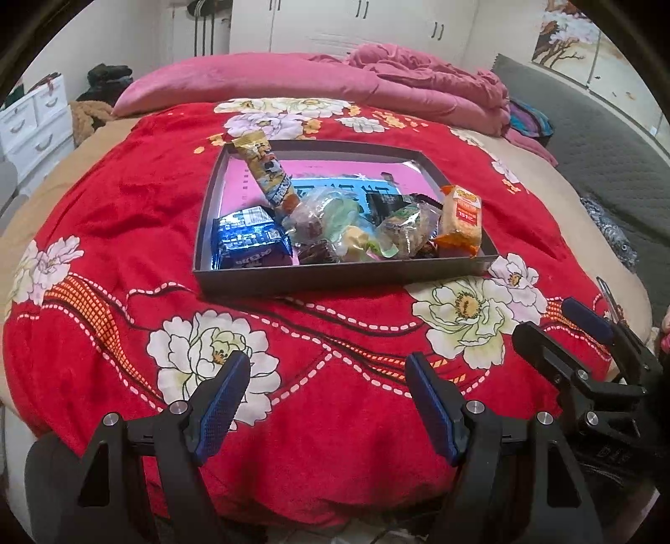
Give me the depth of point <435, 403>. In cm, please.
7.9 cm from the camera.
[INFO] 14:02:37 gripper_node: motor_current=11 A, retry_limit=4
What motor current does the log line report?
11 A
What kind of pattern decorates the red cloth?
The red cloth has a pattern of large pale flowers with dotted, curving lines.
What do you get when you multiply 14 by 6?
Multiplying 14 by 6 gives 84.
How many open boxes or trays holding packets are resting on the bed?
There is one open box on the bed.
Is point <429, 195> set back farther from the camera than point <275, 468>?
yes
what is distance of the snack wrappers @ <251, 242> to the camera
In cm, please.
20.6 cm from the camera.
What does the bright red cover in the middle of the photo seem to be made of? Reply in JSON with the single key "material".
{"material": "fabric"}
